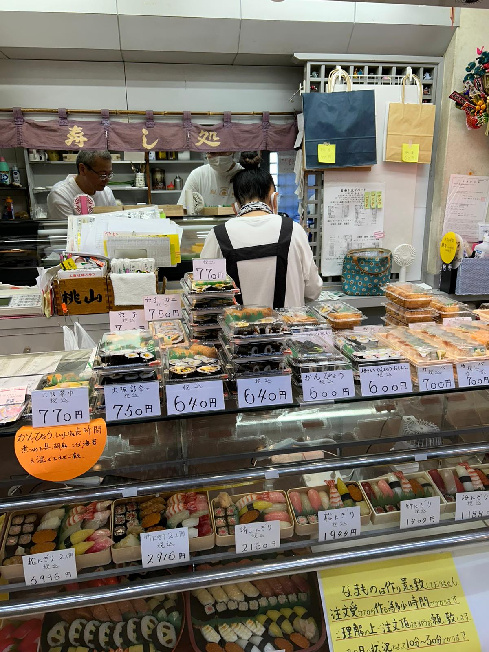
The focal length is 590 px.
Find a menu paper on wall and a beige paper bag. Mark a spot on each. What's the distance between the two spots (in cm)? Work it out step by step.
Menu paper on wall: pixel (348, 221), depth ≈ 297.2 cm
Beige paper bag: pixel (409, 126), depth ≈ 284.0 cm
Gap in the image plane ≈ 51.6 cm
Depth gap = 297.2 - 284.0 = 13.2 cm
Distance = √(gap in the image plane² + depth gap²) = √(51.6² + 13.2²) = 53.3 cm
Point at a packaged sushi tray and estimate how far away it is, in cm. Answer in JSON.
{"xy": [160, 520], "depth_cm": 130.9}
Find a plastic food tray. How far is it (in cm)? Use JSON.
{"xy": [136, 550], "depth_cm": 123.8}
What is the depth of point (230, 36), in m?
2.741
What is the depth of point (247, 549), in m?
1.231
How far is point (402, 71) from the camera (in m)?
2.931
